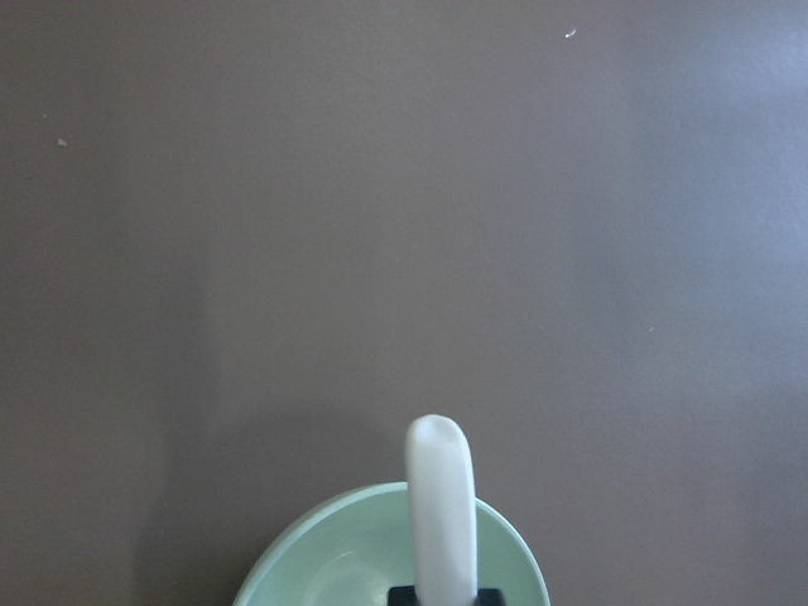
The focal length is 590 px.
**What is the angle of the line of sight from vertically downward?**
approximately 22°

